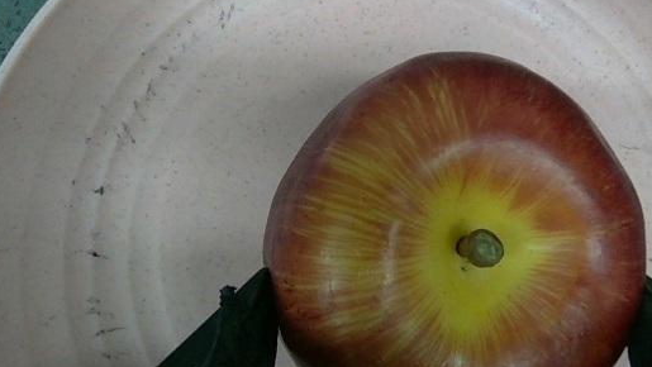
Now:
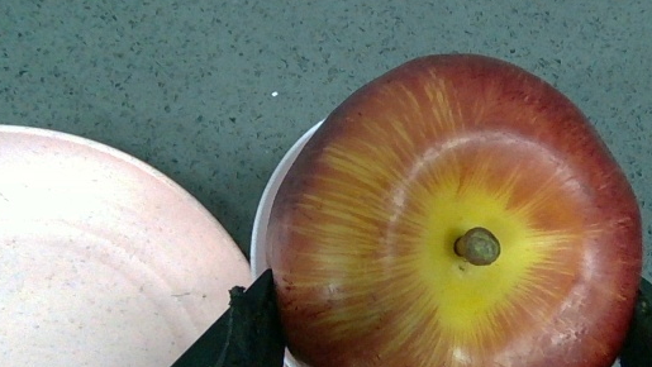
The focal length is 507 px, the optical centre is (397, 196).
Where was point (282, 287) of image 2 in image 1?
on the gripper
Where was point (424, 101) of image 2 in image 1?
moved
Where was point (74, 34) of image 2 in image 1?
out of view
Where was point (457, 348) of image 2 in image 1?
moved
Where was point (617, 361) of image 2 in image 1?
on the gripper
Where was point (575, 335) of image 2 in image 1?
moved
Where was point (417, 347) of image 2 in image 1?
moved
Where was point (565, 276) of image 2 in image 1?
moved
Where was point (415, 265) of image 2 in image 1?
moved
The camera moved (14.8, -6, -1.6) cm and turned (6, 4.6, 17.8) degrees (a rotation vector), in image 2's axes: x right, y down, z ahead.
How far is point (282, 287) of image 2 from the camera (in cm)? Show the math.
Same point in image 1: it moves with the camera, so can't triangulate
Depth ≈ 8.9 cm
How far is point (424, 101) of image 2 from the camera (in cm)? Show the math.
Same point in image 1: it moved, so can't triangulate
Depth ≈ 8.9 cm
